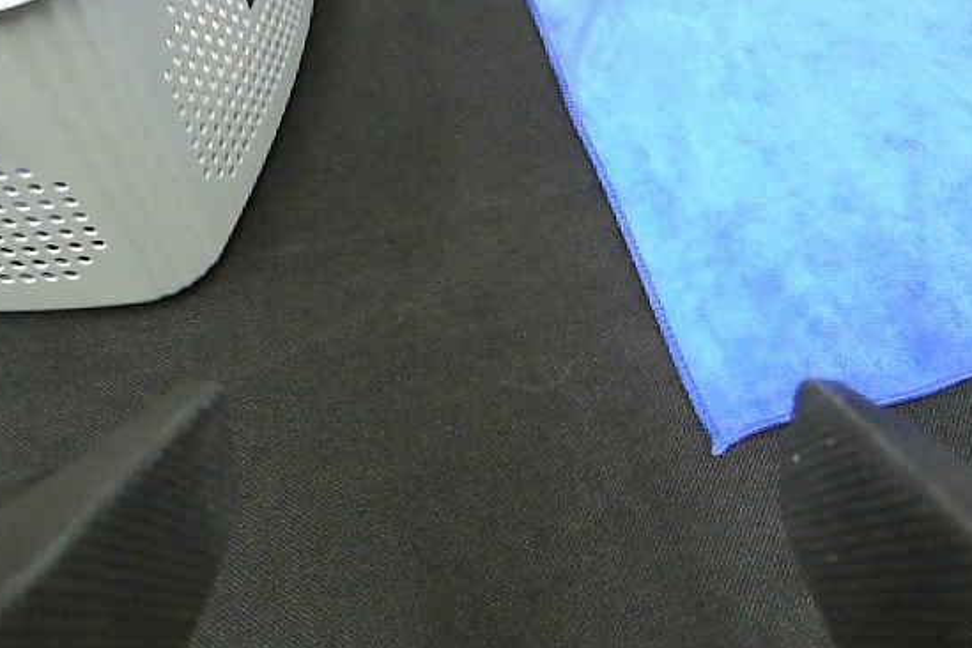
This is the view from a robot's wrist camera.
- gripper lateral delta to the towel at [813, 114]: right: 19 centimeters
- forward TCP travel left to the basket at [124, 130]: 26 centimeters
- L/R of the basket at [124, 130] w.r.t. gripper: left
